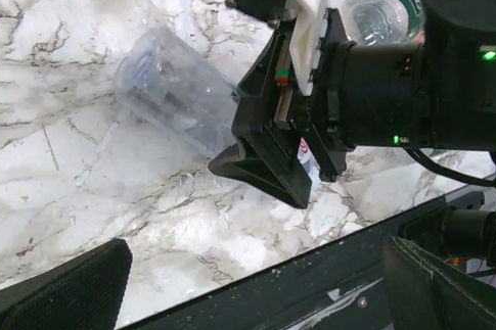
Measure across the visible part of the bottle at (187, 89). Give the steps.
Actual size ≈ 6.8 cm
Edge pixels: (159, 127), (208, 62)
Apparent size = √((208 − 159)² + (127 − 62)²) = 81 px
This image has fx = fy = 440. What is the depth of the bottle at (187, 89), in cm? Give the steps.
Depth = focal length × actual size / apparent size = 440 × 6.8 / 81 = 36.9 cm
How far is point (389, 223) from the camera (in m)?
0.520
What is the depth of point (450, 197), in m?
0.605
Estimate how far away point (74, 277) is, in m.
0.108
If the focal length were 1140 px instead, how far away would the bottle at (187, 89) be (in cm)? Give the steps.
Depth = focal length × actual size / apparent size = 1140 × 6.8 / 81 = 95.7 cm
